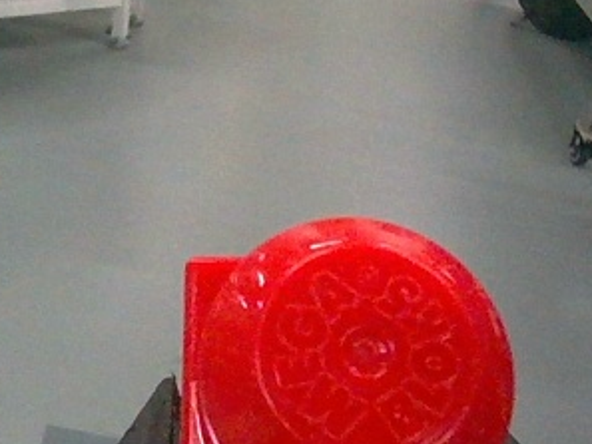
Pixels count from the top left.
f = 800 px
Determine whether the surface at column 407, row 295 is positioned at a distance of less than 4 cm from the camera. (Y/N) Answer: N
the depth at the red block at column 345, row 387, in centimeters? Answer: Approximately 7.1 cm
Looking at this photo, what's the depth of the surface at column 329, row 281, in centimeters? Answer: Approximately 7.6 cm
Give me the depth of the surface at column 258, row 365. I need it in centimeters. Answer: Approximately 7.2 cm
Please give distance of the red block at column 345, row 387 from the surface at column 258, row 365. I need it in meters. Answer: Approximately 0.008 m
